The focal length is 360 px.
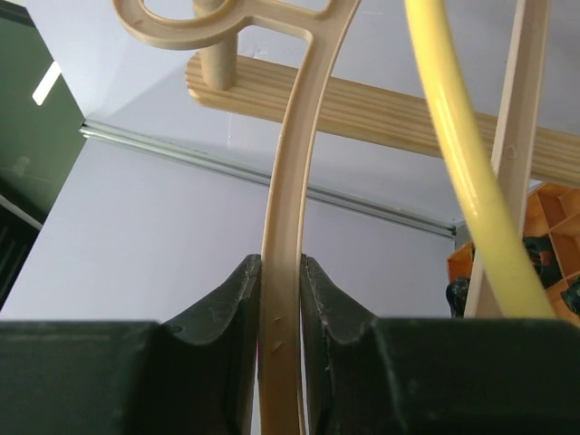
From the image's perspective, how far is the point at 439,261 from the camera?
0.91 m

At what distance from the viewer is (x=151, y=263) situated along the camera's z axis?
773 millimetres

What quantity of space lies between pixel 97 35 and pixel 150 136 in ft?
0.90

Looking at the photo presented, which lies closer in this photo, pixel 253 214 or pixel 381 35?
pixel 381 35

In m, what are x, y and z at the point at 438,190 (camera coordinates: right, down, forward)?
(0.338, -0.068, 0.783)

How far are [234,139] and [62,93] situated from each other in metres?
1.76

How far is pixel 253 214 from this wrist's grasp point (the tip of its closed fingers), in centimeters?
71.2

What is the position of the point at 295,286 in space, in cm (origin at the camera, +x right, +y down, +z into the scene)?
(0.4, 2.4, 13.2)

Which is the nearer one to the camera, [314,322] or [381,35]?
[314,322]

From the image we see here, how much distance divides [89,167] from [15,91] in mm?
1580

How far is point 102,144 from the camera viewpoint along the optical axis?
84.3 cm

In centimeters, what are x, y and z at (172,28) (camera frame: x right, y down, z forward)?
(-5.6, -9.7, 17.6)

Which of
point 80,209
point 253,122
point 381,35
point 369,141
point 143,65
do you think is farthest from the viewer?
point 80,209

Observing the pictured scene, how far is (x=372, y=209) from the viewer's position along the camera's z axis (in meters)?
0.90

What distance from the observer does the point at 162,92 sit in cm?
68.5

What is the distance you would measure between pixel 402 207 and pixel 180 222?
54.0cm

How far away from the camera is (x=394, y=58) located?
49.7 cm

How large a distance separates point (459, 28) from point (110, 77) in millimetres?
602

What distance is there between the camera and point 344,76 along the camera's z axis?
549mm

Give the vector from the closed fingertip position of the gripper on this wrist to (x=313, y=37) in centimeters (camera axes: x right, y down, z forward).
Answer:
(1.6, -11.0, 2.8)

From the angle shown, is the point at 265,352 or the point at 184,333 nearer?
the point at 184,333

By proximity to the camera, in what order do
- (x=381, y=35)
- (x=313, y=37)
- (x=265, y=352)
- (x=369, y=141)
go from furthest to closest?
1. (x=381, y=35)
2. (x=369, y=141)
3. (x=313, y=37)
4. (x=265, y=352)

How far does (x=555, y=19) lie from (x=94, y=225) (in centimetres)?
84.9

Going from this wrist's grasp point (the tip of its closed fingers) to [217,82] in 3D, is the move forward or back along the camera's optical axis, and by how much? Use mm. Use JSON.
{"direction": "forward", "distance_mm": 131}

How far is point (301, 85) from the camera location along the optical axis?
0.16 metres

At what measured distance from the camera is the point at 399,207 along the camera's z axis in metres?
0.89

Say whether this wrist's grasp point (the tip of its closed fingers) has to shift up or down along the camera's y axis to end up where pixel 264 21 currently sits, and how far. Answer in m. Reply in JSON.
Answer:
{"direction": "up", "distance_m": 0.124}
